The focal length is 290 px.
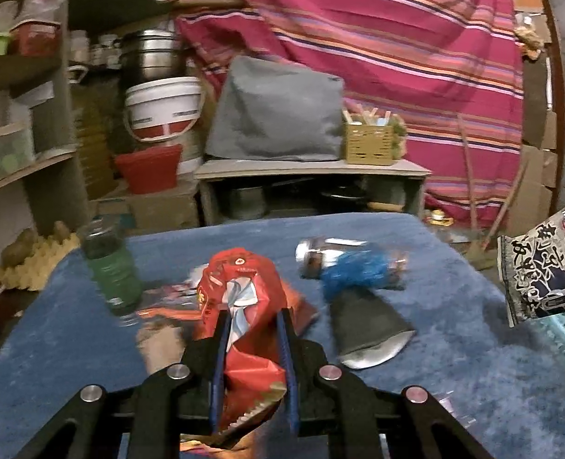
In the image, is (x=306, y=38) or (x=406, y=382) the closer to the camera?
(x=406, y=382)

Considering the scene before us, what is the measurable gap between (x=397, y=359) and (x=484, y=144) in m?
1.532

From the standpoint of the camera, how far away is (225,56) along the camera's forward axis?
1.051 m

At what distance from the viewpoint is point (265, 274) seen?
12.5cm

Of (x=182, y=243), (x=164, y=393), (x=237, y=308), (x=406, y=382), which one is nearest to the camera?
(x=164, y=393)

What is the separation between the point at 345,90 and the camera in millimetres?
1113

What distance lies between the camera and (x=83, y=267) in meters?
0.419

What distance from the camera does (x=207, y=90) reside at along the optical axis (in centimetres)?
105.8

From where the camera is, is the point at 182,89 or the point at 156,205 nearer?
the point at 156,205

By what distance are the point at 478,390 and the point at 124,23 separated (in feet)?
5.127

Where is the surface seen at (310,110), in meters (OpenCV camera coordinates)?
(0.094, -0.380, 0.858)

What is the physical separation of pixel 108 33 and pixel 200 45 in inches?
17.88

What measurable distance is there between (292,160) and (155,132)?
1.617ft

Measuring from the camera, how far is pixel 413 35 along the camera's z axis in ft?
3.284

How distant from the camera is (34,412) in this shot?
160mm

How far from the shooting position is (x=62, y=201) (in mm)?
684

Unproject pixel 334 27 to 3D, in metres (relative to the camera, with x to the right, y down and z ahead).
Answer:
(0.245, -0.863, 0.985)
